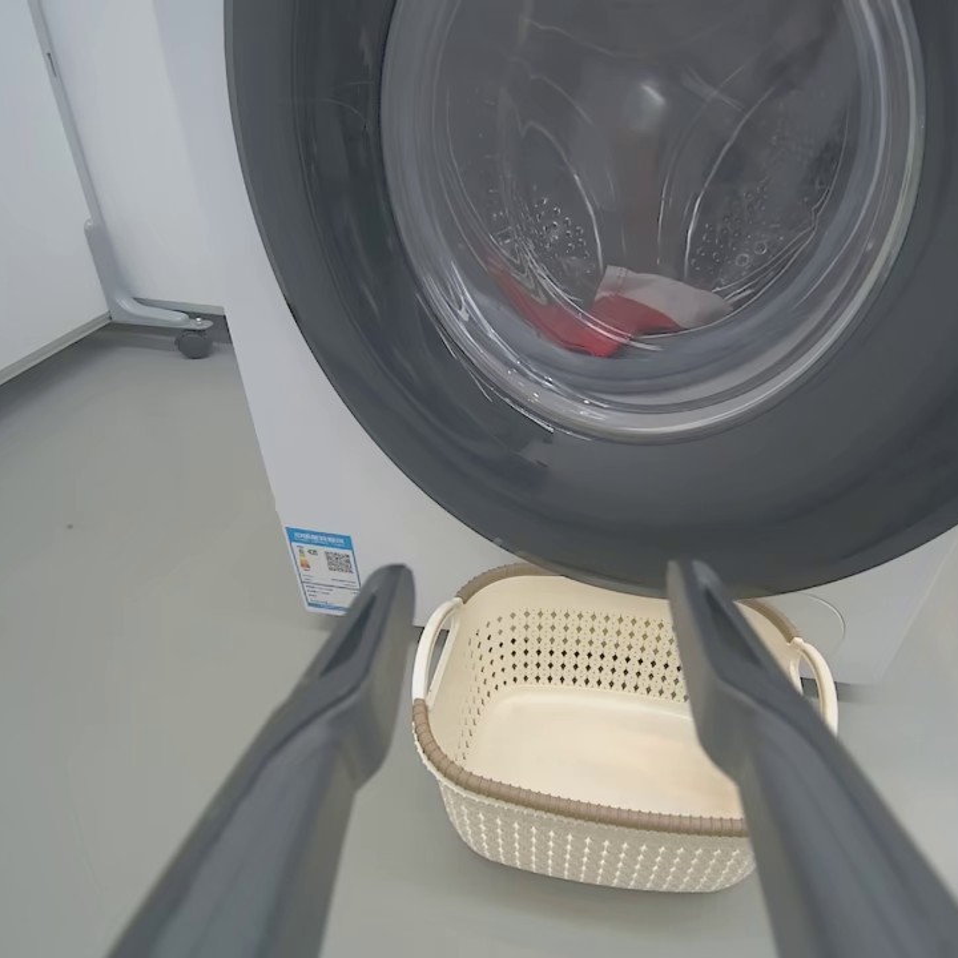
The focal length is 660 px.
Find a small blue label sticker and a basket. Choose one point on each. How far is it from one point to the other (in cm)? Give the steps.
Small blue label sticker: at (326, 570), depth ≈ 64.5 cm
Basket: at (580, 676), depth ≈ 62.1 cm
Difference in the image plane ≈ 26.8 cm
Depth difference = 64.5 − 62.1 = 2.4 cm
Total distance = √(difference in the image plane² + depth difference²) = √(26.8² + 2.4²) = 26.9 cm
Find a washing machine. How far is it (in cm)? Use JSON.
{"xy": [699, 268], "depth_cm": 50.0}
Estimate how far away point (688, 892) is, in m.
0.471
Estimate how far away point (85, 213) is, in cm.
113.8
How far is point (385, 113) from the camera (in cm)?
40.7
